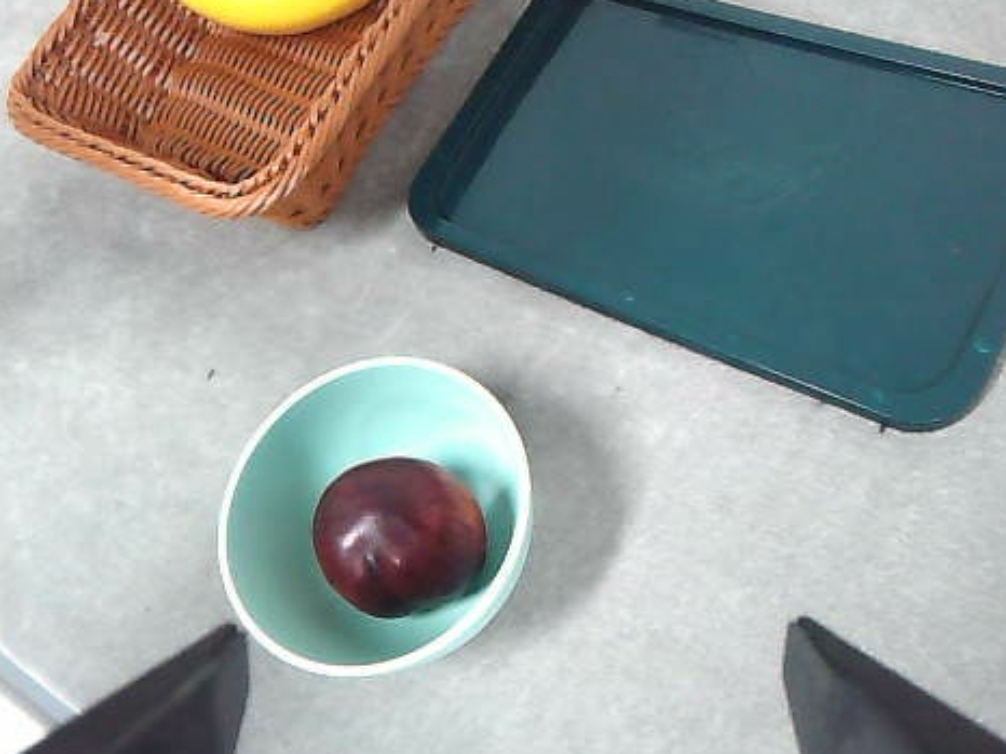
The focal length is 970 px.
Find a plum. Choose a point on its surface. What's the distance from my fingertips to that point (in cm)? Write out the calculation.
Where the fingertips would meet: at (523, 652), depth ≈ 12.3 cm
Plum: at (400, 534), depth ≈ 34.0 cm
Forward = object depth - fingertip depth = 34.0 - 12.3 = 21.7 cm
Right of the fingertips ≈ -4.1 cm
Down from the fingertips ≈ 1.1 cm
Straight-line distance = sqrt(forward^2 + right^2 + down^2) = sqrt(21.7^2 + (-4.1)^2 + 1.1^2) = 22.1 cm
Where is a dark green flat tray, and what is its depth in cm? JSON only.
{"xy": [758, 184], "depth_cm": 41.9}
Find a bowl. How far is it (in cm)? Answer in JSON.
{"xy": [273, 476], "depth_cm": 38.1}
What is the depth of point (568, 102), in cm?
46.6
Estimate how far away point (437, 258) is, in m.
0.456
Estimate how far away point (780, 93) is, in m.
0.434
